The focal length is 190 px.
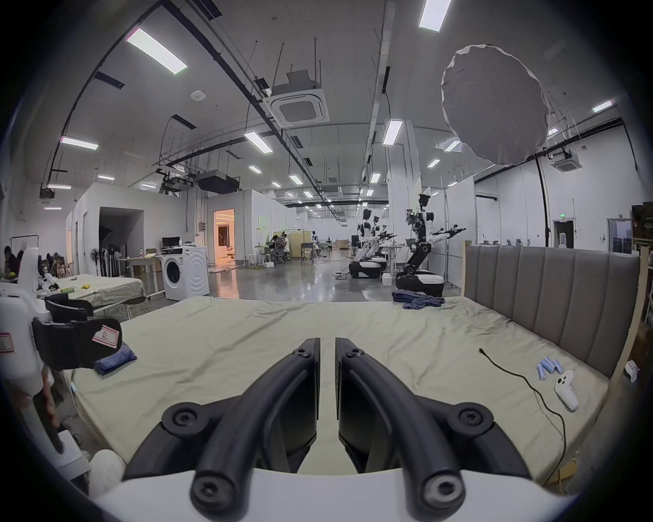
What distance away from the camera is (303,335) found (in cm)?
72.3

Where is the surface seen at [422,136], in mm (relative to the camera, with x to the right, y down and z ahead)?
(3601, -4682, 5706)

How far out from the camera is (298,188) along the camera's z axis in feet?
26.336

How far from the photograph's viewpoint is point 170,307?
967mm

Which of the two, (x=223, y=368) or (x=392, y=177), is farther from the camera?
(x=392, y=177)

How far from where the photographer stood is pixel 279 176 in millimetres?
7606

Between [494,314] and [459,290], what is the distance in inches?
96.16

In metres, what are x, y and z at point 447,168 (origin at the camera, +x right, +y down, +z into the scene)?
(5.333, -4.116, 6.802)

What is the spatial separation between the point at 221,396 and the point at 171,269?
9.949 feet

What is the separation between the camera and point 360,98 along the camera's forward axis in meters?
4.098

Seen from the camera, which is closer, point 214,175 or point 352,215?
point 214,175

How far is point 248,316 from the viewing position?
91.4cm

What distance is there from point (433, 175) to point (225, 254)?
31.204 ft

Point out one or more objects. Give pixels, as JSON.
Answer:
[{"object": "thin black cable", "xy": [523, 377]}, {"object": "white controller", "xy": [564, 388]}, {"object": "padded grey headboard", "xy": [551, 301]}]

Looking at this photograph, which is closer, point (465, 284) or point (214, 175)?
point (465, 284)

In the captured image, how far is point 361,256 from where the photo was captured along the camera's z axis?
4328 millimetres

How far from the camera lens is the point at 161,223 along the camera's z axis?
17.857 feet

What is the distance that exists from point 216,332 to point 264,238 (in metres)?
7.255
